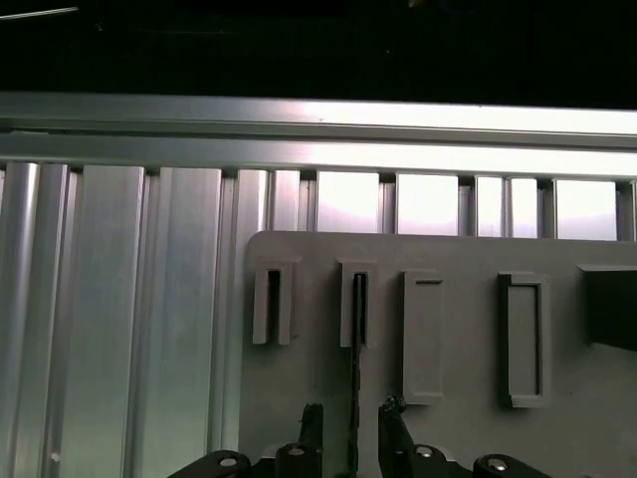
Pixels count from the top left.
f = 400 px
- What's the z-distance of the grey fixture plate at (290, 388) from the camera?
1) 0.04 meters
2) 0.18 meters
3) 0.09 meters
- 2
- What's the z-distance of the spot at (421, 164) from the camera?
1) 0.33 meters
2) 0.20 meters
3) 0.12 meters
- 2
- What's the z-distance of the spot at (194, 426) from the camera?
1) 0.12 meters
2) 0.30 meters
3) 0.19 meters
- 3
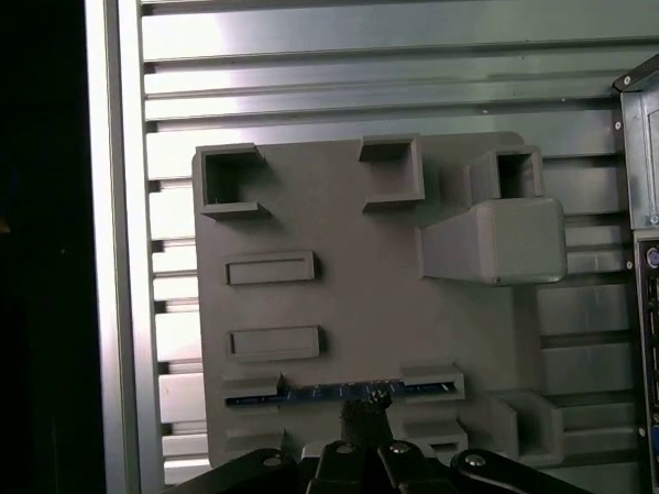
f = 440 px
- What's the z-distance of the grey fixture at (348, 253) from the camera?
1) 0.28 meters
2) 0.44 meters
3) 0.17 meters
- 1
- What's the z-distance of the spot at (282, 425) from the camera?
1) 0.41 meters
2) 0.28 meters
3) 0.18 meters
- 2
- What's the z-distance of the spot at (530, 125) from the camera?
1) 0.42 meters
2) 0.29 meters
- 2
